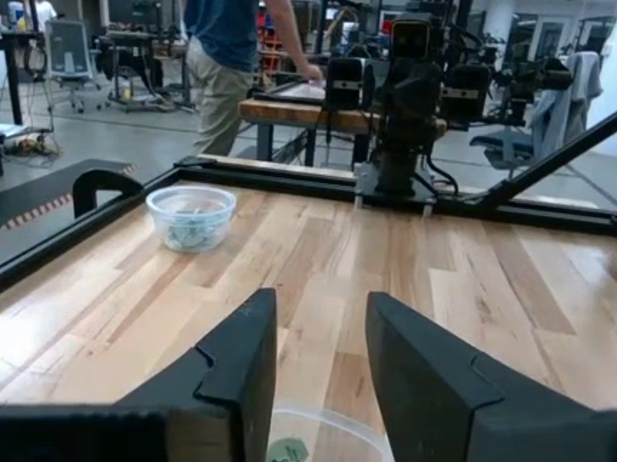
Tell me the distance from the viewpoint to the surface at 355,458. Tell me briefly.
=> The surface at 355,458 lies at roughly 28.9 cm from the camera.
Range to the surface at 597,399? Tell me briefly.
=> The surface at 597,399 sits 36.3 cm from the camera.
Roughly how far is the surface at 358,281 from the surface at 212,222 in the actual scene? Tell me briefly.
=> The distance separating the surface at 358,281 and the surface at 212,222 is roughly 18.0 cm.
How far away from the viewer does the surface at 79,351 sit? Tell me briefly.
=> The distance from the camera to the surface at 79,351 is 35.8 cm.
